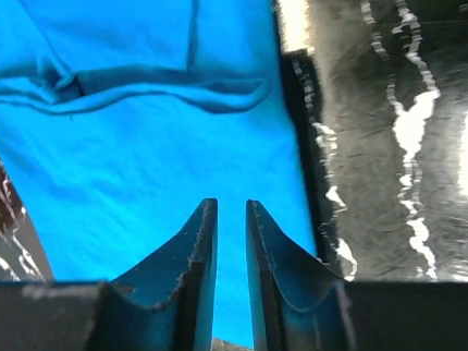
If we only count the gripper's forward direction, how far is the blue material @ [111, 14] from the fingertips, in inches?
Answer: 3.9 inches
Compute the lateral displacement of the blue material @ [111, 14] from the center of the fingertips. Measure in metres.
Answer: left by 0.056 metres
